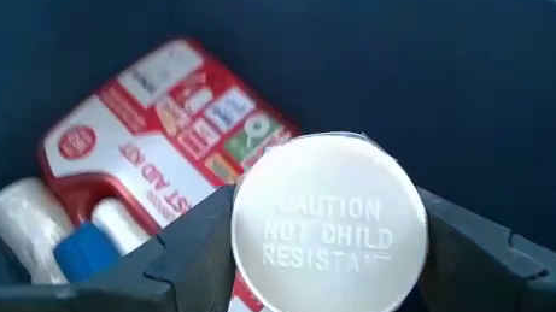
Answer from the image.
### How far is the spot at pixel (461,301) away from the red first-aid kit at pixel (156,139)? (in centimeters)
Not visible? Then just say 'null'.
27.6 centimetres

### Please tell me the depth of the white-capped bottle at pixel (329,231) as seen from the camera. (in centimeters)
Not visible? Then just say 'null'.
9.2 centimetres

